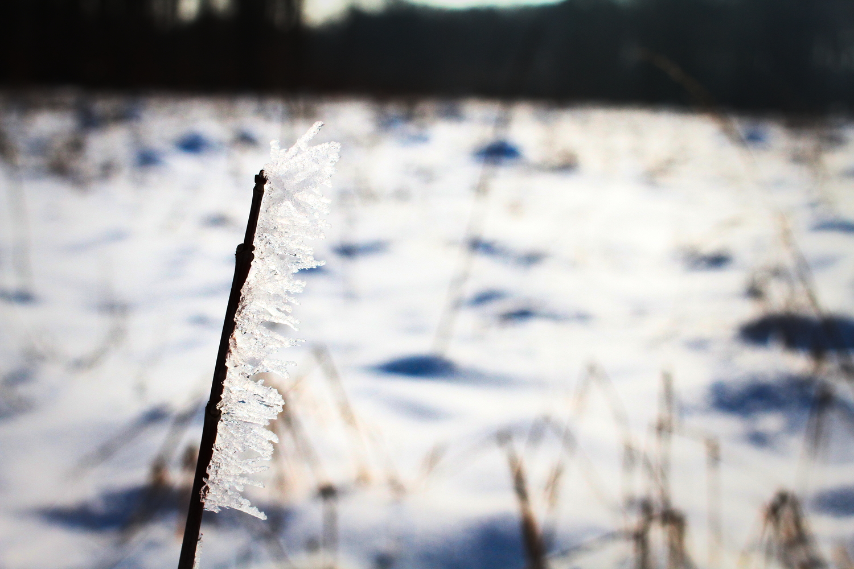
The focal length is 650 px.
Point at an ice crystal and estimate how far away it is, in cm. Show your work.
Location: (267, 306)
Endpoints: (216, 511), (319, 122)
Size in pixels = sqrt((319 - 216)**2 + (511 - 122)**2) = 402 px
Real size ~ 10.0 cm
Depth = focal length * real size / size in pixels = 650 * 10.0 / 402 = 16.2 cm
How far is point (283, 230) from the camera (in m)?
0.16
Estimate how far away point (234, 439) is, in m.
0.17
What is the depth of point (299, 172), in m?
0.16
